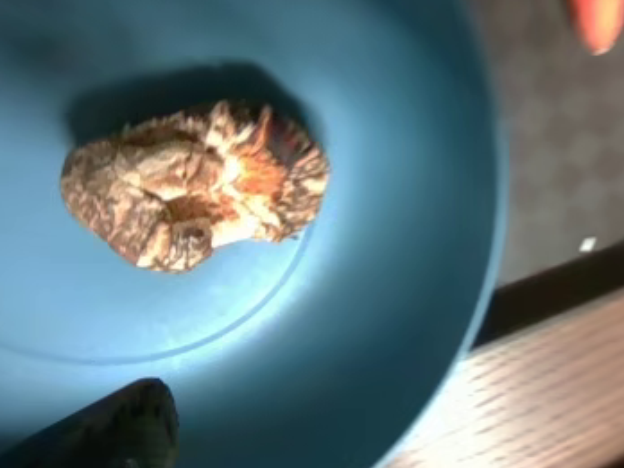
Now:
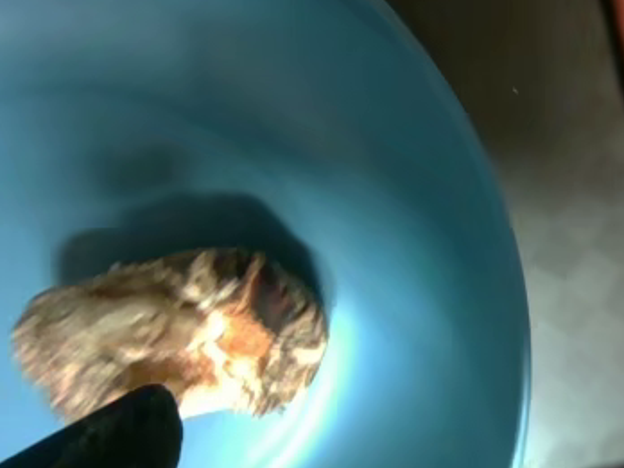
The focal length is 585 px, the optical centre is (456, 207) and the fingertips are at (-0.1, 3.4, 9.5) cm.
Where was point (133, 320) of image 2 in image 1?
[170, 161]
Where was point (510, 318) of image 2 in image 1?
[484, 139]
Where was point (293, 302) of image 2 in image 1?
[300, 141]
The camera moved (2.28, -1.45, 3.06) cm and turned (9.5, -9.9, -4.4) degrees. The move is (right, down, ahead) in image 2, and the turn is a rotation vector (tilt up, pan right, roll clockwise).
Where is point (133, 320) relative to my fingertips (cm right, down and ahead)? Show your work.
Same point in image 1: (170, 161)
Lens distortion: small
Without the rotation = (170, 161) rotated by (-9.5, 9.9, 4.4) degrees = (287, 242)
Parallax in x = 287 - 133 = 154 px
Pixels from centre = 287 - 456 = -169 px
Depth = (focal length * move right - pixels from centre * move ahead) / parallax = (585 * 2.28 - (-169) * 3.06) / 154 = (1333.8 - (-517.14)) / 154 = 1850.94 / 154 = 12.0 cm
Right of the camera = (x - centre x) * depth / focal length = (133 - 456) * 12.0 / 585 = -6.6 cm
Down from the camera = (y - centre y) * depth / focal length = (320 - 207) * 12.0 / 585 = 2.3 cm
Offset = (right, down, depth) - fingertips = (-6.6, 2.3, 12.0) - (-0.1, 3.4, 9.5) = (-6.5, -1.1, 2.5) cm
Would the fingertips close on that exact spot? no
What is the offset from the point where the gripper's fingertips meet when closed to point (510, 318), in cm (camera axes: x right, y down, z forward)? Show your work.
Same point in image 1: (484, 139)
Lens distortion: small
Without the rotation = (484, 139) rotated by (-9.5, 9.9, 4.4) degrees = (588, 242)
Parallax in x = 588 - 510 = 78 px
Pixels from centre = 588 - 456 = 132 px
Depth = (focal length * move right - pixels from centre * move ahead) / parallax = (585 * 2.28 - 132 * 3.06) / 78 = (1333.8 - 403.92) / 78 = 929.88 / 78 = 11.9 cm
Right of the camera = (x - centre x) * depth / focal length = (510 - 456) * 11.9 / 585 = 1.1 cm
Down from the camera = (y - centre y) * depth / focal length = (318 - 207) * 11.9 / 585 = 2.3 cm
Offset = (right, down, depth) - fingertips = (1.1, 2.3, 11.9) - (-0.1, 3.4, 9.5) = (1.2, -1.1, 2.4) cm
Would the fingertips close on that exact spot? no
